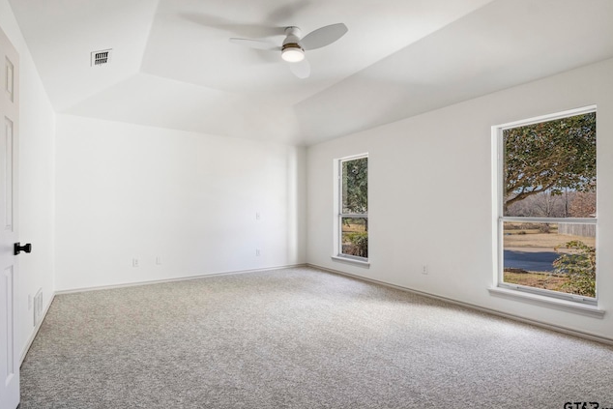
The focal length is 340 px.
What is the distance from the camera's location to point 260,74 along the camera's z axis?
4.20 m

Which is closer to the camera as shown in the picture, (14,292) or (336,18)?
(14,292)

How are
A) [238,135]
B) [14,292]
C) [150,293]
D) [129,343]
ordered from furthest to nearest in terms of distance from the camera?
[238,135]
[150,293]
[129,343]
[14,292]

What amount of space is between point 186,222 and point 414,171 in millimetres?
3646

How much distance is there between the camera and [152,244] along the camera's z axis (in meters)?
5.31

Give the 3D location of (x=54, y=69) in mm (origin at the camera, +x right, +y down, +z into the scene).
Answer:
(-2449, -1315, 3340)

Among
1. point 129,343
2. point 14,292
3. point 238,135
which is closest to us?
point 14,292

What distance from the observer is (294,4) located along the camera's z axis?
2.78 metres

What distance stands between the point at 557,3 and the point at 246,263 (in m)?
5.35

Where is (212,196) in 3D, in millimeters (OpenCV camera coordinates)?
(-1618, -132, 5894)

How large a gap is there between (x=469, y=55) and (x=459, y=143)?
111 centimetres

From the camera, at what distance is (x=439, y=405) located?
2.00 m

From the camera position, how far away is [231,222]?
608 cm

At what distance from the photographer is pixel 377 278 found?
5.35 meters

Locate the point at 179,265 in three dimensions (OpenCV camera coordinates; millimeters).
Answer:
(-2054, 984, 5546)

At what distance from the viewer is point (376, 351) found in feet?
9.11

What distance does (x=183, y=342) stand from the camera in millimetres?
2931

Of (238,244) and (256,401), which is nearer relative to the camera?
(256,401)

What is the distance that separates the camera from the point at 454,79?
3.83 meters

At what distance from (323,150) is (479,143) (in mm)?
3094

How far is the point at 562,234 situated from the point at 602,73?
58.9 inches

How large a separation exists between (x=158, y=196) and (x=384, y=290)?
3.71m

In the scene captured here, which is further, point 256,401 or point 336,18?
point 336,18
